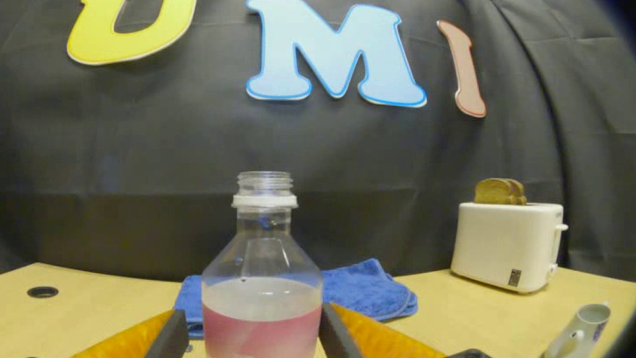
depth of point column 310, row 110
a: 30 cm
b: 51 cm

b

Does the gap between the lens and point column 433, row 133 exceed 26 cm?
a: Yes
b: No

a

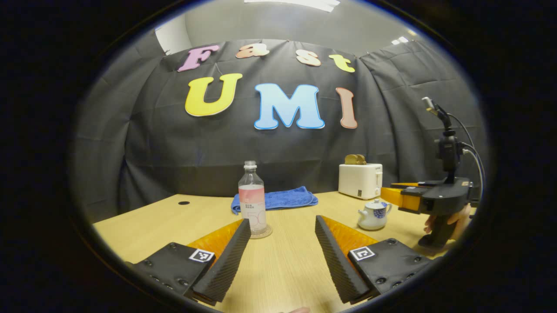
depth of the small white teapot at column 373, row 215
a: 37 cm
b: 26 cm
c: 53 cm

b

Does the gap between the lens and the round coaster at column 263, row 234 exceed 20 cm?
a: Yes
b: No

a

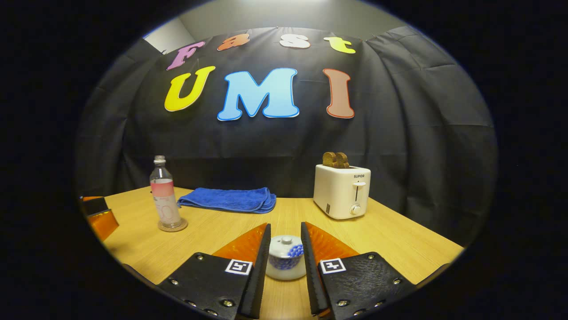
depth of the teapot at column 285, row 260
a: 29 cm
b: 15 cm
c: 21 cm
d: 41 cm

b

Does the gap between the lens and the white toaster at column 341, row 191 exceed 20 cm?
a: No
b: Yes

b

